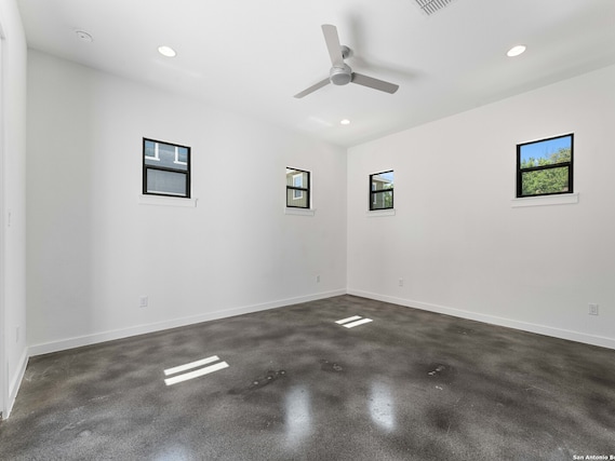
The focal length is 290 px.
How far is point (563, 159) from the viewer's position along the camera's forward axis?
344cm

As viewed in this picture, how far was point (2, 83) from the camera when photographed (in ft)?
6.73

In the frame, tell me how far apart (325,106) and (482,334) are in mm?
3720

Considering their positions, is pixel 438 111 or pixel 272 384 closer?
pixel 272 384

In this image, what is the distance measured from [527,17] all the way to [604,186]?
2.08 m

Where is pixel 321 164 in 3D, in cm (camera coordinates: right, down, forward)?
(29, -131, 575)

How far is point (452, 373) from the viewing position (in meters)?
2.53

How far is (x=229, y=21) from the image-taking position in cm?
260

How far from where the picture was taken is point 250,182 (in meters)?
4.73

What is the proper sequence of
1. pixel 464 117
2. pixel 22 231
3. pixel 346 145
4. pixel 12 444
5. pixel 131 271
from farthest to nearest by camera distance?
pixel 346 145, pixel 464 117, pixel 131 271, pixel 22 231, pixel 12 444

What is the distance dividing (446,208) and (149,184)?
14.2 ft

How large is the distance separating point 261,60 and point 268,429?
338 cm

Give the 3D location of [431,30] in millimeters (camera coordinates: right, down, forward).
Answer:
(1137, -1825, 2603)

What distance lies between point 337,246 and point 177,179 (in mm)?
3246

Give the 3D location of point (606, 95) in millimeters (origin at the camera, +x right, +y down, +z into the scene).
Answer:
(3327, -1501, 3083)

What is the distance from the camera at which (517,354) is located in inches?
114

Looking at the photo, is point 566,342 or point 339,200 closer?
point 566,342

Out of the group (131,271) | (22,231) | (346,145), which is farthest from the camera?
(346,145)

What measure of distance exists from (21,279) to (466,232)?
524cm

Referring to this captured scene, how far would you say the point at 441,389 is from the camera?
227cm

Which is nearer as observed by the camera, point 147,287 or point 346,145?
point 147,287

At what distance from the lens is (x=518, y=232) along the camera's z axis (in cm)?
376

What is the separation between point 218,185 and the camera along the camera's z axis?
4.40 meters
